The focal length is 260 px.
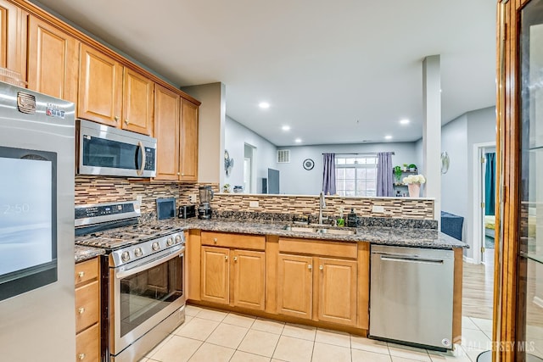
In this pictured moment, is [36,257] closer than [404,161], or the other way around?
[36,257]

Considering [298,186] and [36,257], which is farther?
[298,186]

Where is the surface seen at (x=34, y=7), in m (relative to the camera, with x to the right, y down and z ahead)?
(-1.45, -1.06, 1.58)

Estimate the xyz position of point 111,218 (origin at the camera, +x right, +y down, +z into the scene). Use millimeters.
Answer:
(-1459, 340, 2352)

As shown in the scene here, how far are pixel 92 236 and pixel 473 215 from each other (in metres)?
5.39

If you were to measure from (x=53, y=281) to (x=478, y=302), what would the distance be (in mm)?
3910

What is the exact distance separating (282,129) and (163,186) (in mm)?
3587

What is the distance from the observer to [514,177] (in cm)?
104

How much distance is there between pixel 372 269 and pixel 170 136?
7.91 ft

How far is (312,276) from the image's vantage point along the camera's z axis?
231cm

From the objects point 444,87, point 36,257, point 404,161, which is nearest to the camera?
point 36,257

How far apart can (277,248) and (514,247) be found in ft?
5.53

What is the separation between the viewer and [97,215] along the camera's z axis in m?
2.22

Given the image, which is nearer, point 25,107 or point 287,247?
point 25,107

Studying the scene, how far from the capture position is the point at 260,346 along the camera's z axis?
6.88ft

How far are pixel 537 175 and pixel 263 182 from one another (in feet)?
20.6

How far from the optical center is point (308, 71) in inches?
116

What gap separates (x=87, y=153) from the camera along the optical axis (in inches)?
74.5

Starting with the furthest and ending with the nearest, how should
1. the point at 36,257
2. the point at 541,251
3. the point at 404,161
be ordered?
the point at 404,161 > the point at 36,257 > the point at 541,251

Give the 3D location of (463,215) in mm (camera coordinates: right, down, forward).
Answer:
(3427, 620, 4598)

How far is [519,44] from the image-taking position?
1.04m

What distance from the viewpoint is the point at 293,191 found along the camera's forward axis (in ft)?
28.2

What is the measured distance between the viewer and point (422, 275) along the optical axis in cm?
202
